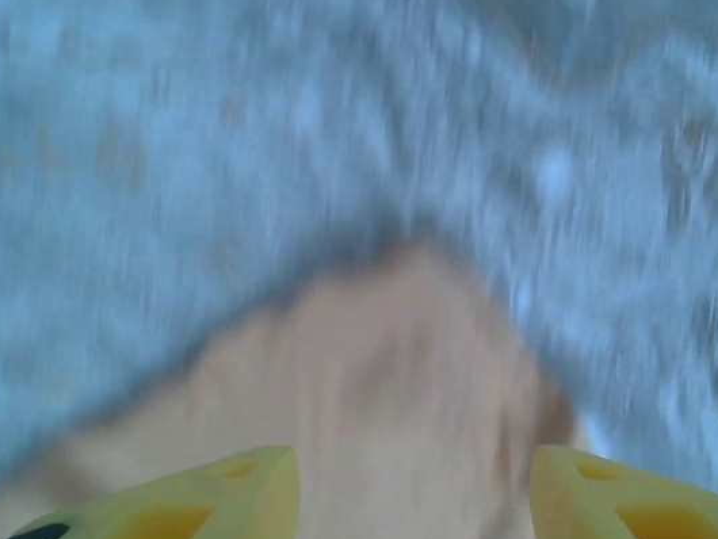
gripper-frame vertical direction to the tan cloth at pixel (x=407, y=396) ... down
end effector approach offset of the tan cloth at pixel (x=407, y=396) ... 9 centimeters
